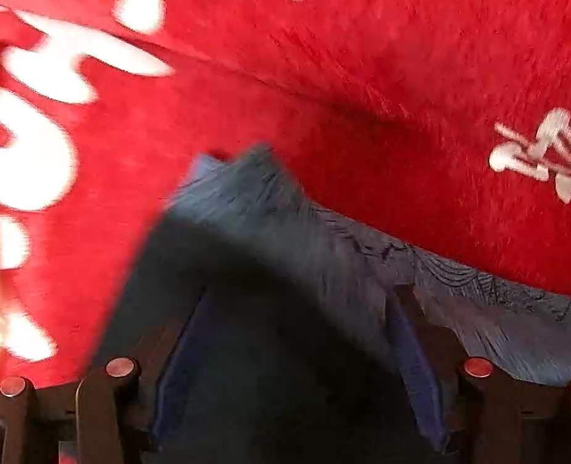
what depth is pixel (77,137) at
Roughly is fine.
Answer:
0.20 metres.
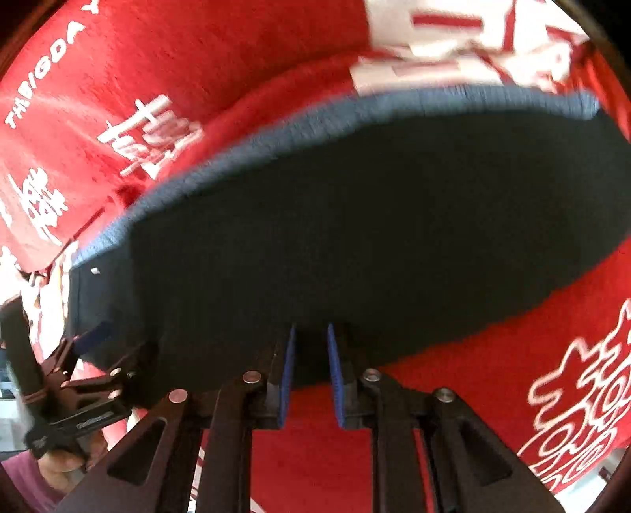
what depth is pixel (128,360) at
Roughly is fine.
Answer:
0.15 metres.
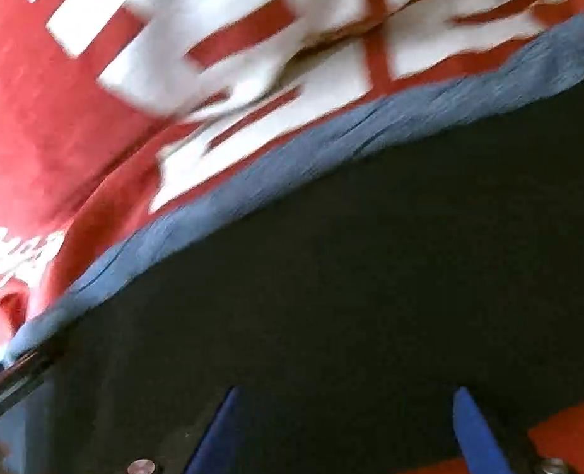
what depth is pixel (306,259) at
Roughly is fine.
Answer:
0.19 metres.
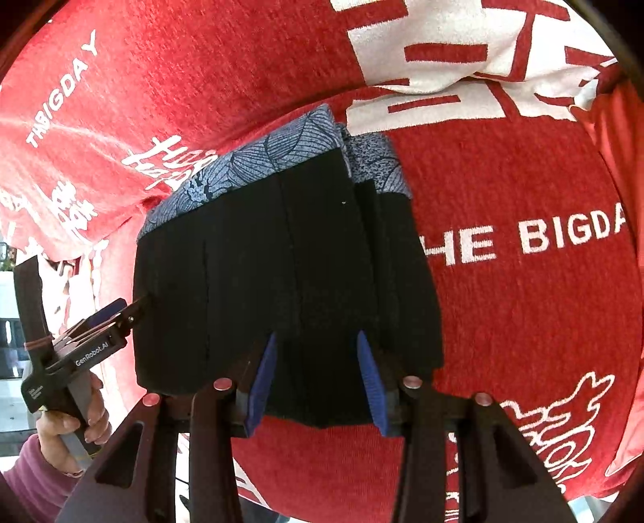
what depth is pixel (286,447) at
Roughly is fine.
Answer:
0.19 metres.
